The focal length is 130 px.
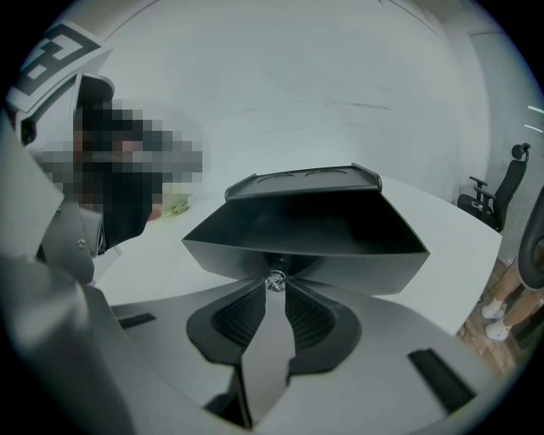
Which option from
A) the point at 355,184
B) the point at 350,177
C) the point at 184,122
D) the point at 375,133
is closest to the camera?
the point at 355,184

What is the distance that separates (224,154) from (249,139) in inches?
4.34

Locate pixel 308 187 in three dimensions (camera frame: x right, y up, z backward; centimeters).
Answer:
(4.6, 4.0, -17.2)

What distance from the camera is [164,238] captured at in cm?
27.8

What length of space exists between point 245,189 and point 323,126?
1.504 ft

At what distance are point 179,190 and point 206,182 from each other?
11.5 cm

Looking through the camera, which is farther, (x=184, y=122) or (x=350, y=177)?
(x=184, y=122)

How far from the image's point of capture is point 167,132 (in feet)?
1.233

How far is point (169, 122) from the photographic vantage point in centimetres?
36.1

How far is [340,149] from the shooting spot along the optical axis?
48.2 cm

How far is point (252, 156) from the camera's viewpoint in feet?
1.542

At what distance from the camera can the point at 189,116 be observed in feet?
1.205

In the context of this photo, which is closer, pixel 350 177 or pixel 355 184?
pixel 355 184

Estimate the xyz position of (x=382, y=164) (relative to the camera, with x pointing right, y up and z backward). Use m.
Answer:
(0.558, 0.269, -0.522)

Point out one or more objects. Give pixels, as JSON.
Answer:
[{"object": "small knob", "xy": [275, 279]}, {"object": "drawer", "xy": [357, 262]}]

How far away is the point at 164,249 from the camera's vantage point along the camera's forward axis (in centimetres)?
24.0

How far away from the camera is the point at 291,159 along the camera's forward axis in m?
0.489

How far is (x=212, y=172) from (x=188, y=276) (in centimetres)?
42.5
